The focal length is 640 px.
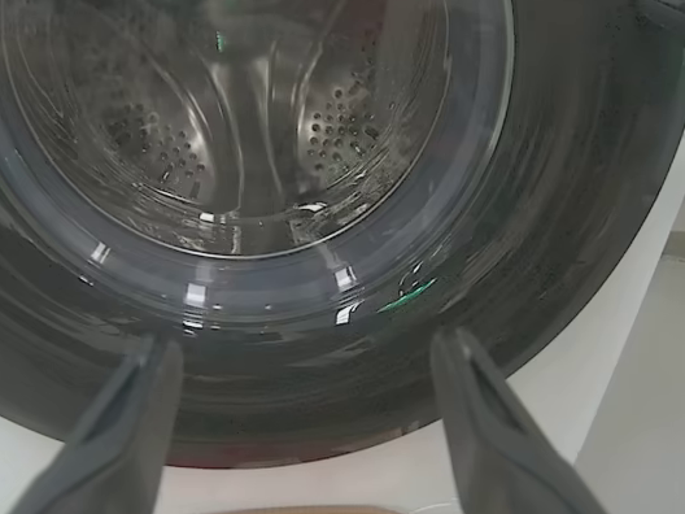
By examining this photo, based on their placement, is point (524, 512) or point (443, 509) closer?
point (524, 512)

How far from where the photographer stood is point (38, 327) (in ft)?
1.22

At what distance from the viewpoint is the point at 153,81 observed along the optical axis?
38.5 cm

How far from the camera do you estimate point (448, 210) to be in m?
0.42

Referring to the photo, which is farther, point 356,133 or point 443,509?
point 443,509

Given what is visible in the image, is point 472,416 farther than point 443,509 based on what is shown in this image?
No

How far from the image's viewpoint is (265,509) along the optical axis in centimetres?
51.1

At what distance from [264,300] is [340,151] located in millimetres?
118

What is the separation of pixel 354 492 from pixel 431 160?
0.28 m

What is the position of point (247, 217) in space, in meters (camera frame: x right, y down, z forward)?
(-0.064, -0.026, 0.432)

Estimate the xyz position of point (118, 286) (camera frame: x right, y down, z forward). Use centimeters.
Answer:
(-14.9, 2.0, 41.9)

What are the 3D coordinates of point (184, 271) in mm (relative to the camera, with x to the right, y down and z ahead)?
(-108, 11, 436)

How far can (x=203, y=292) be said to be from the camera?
440 mm

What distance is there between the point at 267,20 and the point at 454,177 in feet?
0.49

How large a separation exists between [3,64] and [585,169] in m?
0.34

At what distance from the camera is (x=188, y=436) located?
0.41 metres

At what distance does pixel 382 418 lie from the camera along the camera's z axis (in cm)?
42.4

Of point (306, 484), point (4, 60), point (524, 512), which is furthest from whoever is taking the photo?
point (306, 484)

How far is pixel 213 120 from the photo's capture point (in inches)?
15.80

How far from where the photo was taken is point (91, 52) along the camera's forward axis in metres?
0.37

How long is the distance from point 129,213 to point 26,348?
0.349ft

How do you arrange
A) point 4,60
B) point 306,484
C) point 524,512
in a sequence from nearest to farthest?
point 524,512 < point 4,60 < point 306,484

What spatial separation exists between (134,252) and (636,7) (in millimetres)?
329
